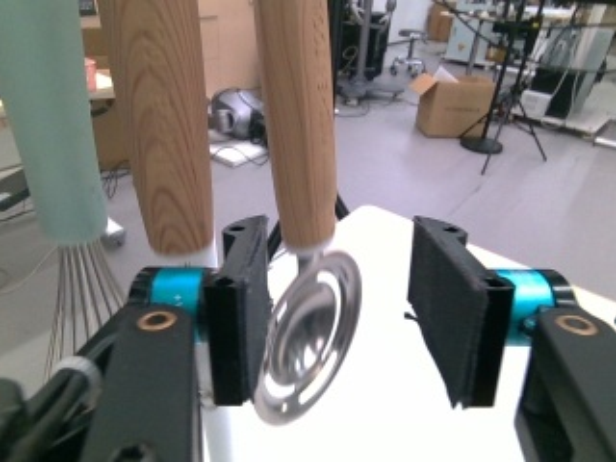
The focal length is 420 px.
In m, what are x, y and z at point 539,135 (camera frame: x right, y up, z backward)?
(1.706, 0.702, -3.088)

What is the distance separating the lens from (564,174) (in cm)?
251.4

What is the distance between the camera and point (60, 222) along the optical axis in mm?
132

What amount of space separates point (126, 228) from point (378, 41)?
3.06 meters

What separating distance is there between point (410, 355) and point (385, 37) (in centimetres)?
403.9

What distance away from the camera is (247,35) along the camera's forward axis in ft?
10.21

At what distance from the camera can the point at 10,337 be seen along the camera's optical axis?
1.25 metres

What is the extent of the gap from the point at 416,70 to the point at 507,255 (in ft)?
9.43

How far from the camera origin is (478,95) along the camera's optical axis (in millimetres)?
2778

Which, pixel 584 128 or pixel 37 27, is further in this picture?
pixel 584 128

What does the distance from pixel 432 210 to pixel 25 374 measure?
1.74 m

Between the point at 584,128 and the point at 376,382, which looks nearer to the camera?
the point at 376,382

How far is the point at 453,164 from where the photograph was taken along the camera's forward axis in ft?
8.38

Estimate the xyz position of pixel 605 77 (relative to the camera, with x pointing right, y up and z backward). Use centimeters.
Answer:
(260.0, 134.0, -366.8)

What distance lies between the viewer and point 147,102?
0.11 meters

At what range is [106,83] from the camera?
1.35m

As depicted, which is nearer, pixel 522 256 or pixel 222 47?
pixel 522 256
